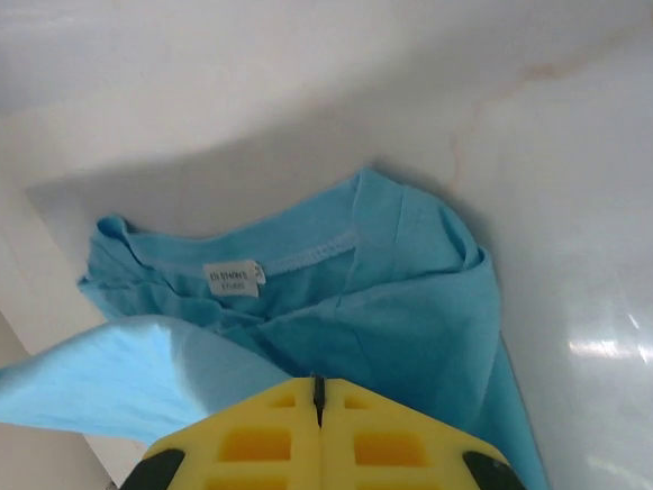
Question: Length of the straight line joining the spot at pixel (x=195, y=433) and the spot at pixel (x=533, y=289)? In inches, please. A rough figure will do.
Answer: About 4 inches, straight-line.

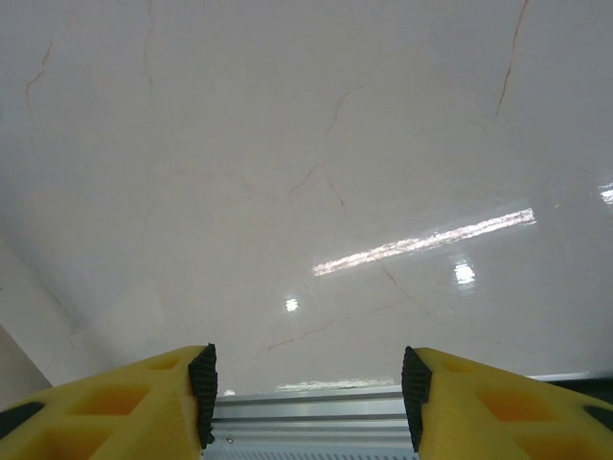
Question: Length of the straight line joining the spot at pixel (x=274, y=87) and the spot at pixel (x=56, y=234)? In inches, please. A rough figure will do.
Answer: About 14 inches, straight-line.

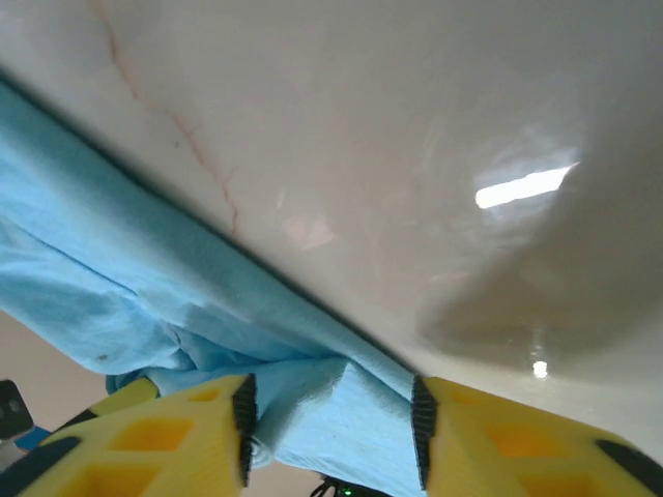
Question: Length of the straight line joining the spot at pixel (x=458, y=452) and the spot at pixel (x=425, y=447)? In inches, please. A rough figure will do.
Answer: About 1 inch, straight-line.

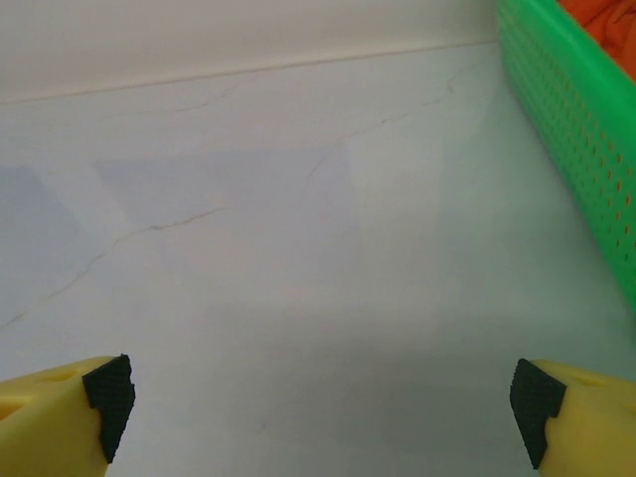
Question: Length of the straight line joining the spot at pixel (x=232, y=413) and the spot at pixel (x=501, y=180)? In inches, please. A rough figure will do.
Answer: About 8 inches, straight-line.

